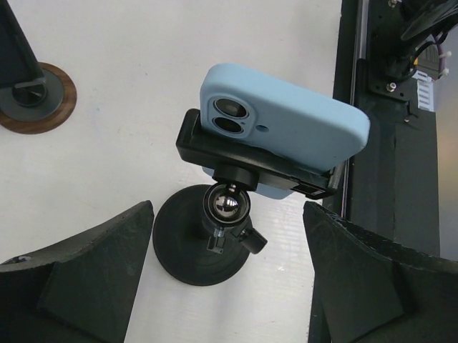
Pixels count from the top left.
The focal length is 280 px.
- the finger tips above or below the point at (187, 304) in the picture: above
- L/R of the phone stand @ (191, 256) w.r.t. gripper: left
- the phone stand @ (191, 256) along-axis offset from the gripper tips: 43 millimetres
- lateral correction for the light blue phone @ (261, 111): right by 15 millimetres
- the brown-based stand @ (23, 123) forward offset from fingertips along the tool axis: 165 millimetres
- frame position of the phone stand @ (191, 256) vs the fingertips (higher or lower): lower
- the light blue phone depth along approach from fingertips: 15 millimetres
